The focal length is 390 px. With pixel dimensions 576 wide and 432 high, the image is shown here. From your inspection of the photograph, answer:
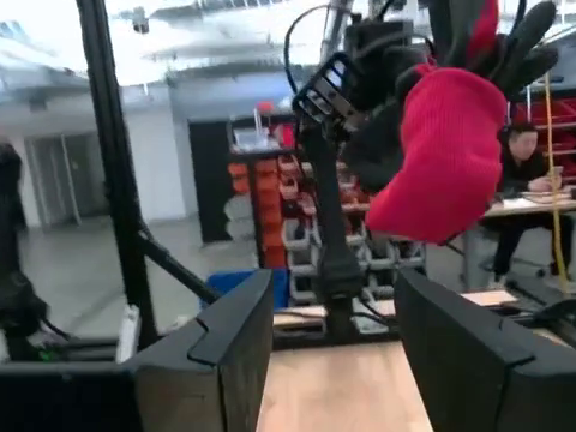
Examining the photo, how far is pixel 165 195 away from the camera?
5.27 metres

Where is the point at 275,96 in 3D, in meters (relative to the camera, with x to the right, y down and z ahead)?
(-0.163, -1.537, 5.003)

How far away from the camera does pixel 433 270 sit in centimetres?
334.8

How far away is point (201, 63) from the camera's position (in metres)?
4.94

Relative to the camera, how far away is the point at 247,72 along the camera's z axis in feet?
16.25

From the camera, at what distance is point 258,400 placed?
87mm

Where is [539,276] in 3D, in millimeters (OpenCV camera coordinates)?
(2023, 489, 3056)

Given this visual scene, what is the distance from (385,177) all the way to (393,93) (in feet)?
0.42

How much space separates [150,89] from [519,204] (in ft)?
14.77

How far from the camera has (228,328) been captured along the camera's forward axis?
7.0 centimetres

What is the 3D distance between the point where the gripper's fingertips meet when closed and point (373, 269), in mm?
2343

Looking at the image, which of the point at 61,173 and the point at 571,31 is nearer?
the point at 571,31

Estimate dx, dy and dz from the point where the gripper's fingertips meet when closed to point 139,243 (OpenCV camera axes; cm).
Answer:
(-27.4, 2.9, 57.6)

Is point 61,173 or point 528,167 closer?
point 528,167

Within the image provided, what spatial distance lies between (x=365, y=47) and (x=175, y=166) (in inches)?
202.49

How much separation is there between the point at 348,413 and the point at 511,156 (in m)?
3.04

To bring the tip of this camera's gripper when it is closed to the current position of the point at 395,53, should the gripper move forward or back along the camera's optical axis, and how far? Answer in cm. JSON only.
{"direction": "forward", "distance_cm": 24.3}

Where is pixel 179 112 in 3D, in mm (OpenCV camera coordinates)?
(-1408, -1343, 5043)

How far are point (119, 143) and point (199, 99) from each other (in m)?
4.65

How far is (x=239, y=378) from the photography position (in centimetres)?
6.9

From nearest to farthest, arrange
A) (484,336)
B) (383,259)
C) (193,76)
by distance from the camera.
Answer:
(484,336) < (383,259) < (193,76)

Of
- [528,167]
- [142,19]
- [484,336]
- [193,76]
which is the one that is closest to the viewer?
[484,336]

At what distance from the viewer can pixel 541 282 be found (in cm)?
292.2

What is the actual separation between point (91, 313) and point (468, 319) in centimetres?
363.4

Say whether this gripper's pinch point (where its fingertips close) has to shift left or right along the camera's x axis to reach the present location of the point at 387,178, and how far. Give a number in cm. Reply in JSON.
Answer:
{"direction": "right", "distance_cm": 5.9}

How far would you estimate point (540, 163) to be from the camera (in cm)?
286.5

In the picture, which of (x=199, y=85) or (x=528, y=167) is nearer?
(x=528, y=167)
